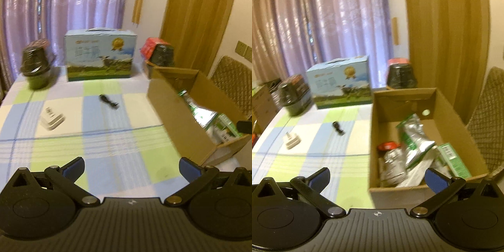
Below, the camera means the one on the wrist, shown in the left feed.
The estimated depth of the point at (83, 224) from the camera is 4.5 centimeters.
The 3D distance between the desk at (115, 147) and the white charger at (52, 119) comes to 19.8 centimeters.
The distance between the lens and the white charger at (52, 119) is 37.9 centimeters.
